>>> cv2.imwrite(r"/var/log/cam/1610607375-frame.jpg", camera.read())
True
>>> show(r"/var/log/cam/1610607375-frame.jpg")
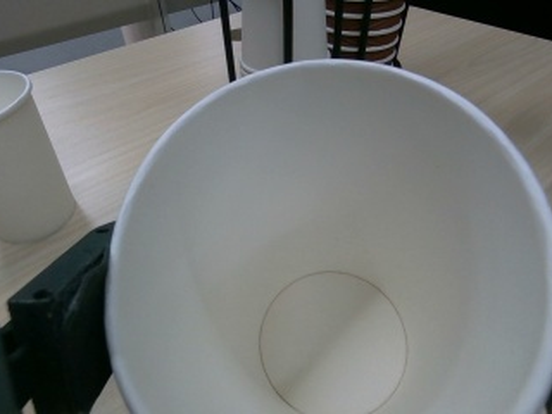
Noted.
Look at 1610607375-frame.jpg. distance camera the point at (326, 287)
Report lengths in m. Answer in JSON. {"value_m": 0.145}
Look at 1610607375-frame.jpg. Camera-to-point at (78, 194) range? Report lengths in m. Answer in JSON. {"value_m": 0.284}
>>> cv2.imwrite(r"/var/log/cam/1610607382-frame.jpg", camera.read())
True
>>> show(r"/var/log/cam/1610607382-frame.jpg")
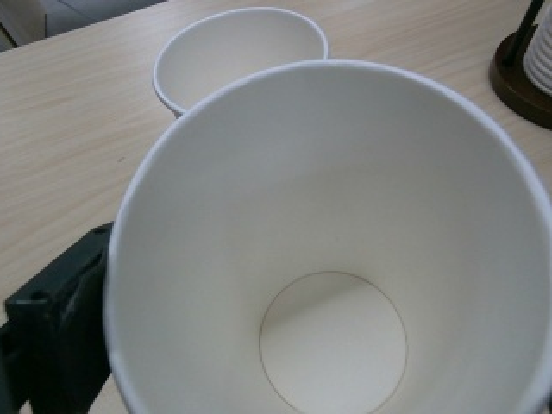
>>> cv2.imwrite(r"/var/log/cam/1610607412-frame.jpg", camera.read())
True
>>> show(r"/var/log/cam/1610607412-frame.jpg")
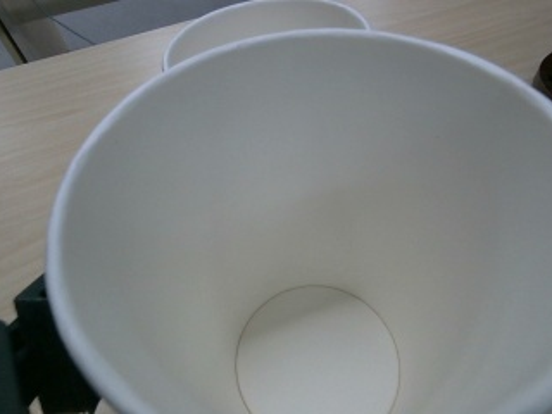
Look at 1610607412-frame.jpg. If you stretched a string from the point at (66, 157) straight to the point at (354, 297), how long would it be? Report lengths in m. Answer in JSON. {"value_m": 0.208}
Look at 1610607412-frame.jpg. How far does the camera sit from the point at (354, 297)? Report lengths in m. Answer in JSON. {"value_m": 0.154}
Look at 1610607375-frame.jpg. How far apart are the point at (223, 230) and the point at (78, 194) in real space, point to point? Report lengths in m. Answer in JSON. {"value_m": 0.228}
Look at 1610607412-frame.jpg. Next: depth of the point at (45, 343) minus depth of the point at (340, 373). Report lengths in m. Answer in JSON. {"value_m": -0.074}
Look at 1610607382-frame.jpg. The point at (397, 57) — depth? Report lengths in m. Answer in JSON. {"value_m": 0.291}
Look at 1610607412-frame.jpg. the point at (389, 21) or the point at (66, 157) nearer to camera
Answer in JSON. {"value": "point at (66, 157)"}
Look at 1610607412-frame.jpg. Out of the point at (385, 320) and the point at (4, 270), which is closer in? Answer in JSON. {"value": "point at (385, 320)"}
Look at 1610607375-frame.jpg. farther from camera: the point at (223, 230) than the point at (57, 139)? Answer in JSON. {"value": false}
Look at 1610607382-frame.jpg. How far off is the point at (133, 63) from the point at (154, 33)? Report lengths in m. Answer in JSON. {"value_m": 0.045}
